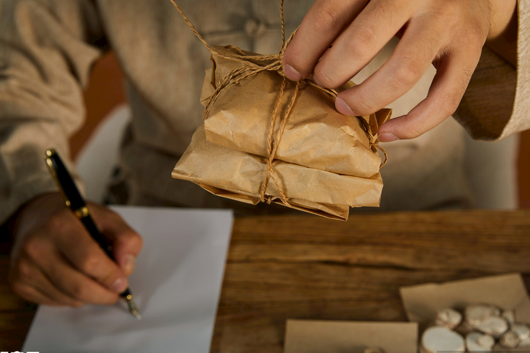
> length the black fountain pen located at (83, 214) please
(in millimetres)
Approximately 130 mm
